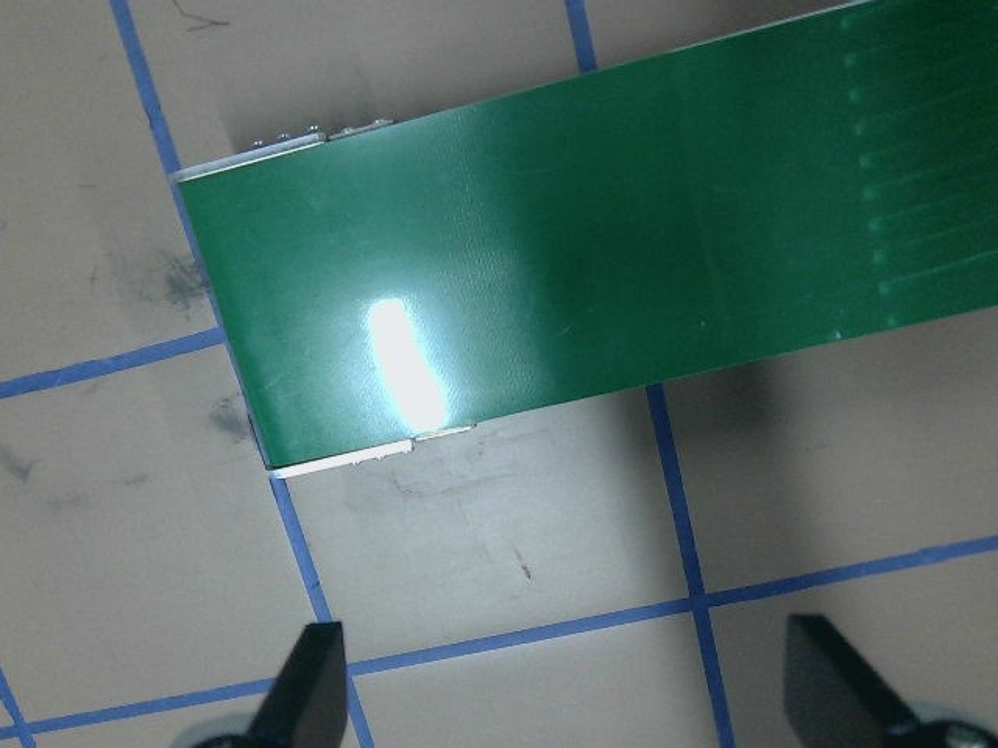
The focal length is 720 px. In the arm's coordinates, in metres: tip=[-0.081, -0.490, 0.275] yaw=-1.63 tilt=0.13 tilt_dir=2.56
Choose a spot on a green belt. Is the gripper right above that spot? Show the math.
Green belt: at (771, 190)
Going straight down, the gripper lands at: (554, 400)
Error right in the image ≈ 0.101 m
Error up in the image ≈ 0.102 m
Image right, in the arm's axes = (cos(yaw), sin(yaw)) = (cos(-1.63), sin(-1.63)) = (-0.059, -0.998)
Image up, in the arm's axes = (-sin(yaw), cos(yaw)) = (0.998, -0.059)
Move = error right · image right + error up · image up = 0.101 · (-0.059, -0.998) + 0.102 · (0.998, -0.059) = (0.096, -0.107) m
New position = tip + move = (-0.081, -0.490) + (0.096, -0.107) = (0.015, -0.597) m
Distance to move = √(0.096² + (-0.107)²) = 0.144 m
Lined up (within 0.02 m)? 0.144 ≥ 0.02, so no
